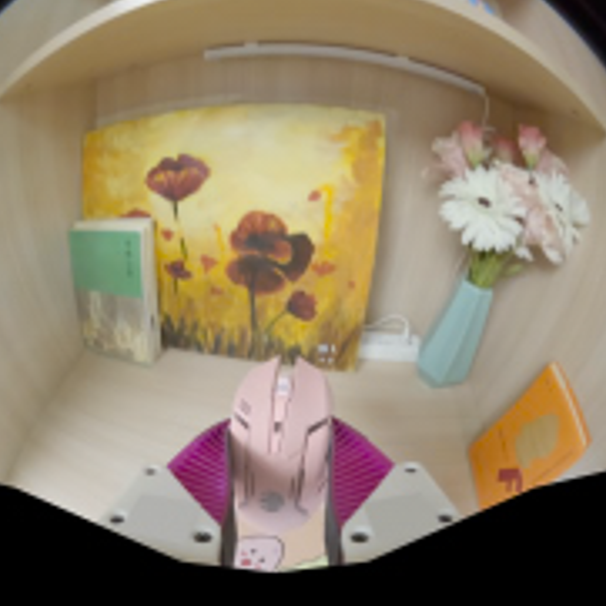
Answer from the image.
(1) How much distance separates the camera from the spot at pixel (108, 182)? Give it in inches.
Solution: It's roughly 14.7 in from the lens.
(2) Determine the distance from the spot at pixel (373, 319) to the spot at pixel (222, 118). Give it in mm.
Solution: 422 mm
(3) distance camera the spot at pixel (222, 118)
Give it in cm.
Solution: That's 33.4 cm.
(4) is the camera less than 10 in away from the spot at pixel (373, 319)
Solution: no
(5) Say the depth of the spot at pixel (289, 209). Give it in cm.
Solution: Looks like 38.0 cm.
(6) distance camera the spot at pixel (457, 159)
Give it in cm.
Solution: About 30.0 cm.
